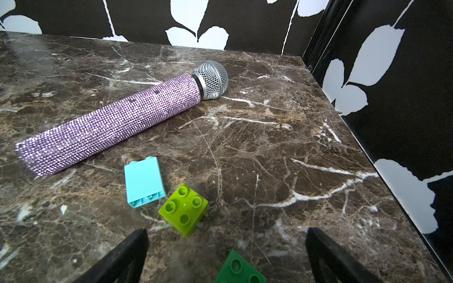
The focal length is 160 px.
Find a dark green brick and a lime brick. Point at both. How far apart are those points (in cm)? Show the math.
Dark green brick: pixel (239, 269), depth ~ 12.2 cm
Lime brick: pixel (183, 210), depth ~ 14.2 cm
Offset across the image ~ 5.9 cm
Depth offset = 14.2 - 12.2 = 2.0 cm
Distance = sqrt(offset across the image**2 + depth offset**2) = sqrt(5.9**2 + 2.0**2) = 6.2 cm
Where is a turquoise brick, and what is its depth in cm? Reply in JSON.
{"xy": [144, 183], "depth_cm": 15.5}
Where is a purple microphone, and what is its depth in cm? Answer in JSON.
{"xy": [110, 127], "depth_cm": 16.8}
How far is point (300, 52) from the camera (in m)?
0.413
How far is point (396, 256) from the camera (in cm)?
15.9
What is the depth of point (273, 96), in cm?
28.4
